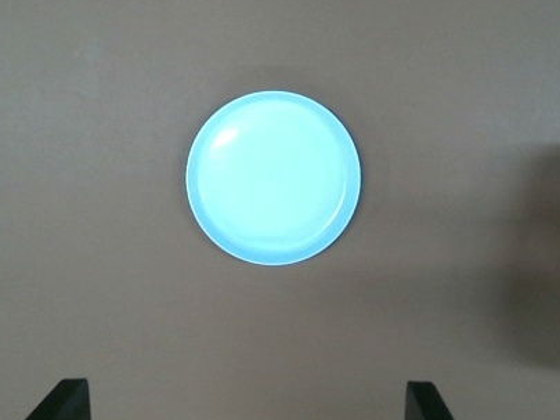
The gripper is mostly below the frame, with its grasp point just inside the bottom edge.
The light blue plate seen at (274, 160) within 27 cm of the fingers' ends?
no
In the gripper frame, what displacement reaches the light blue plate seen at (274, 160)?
right by 0.2 cm, then up by 7.7 cm, then forward by 42.7 cm
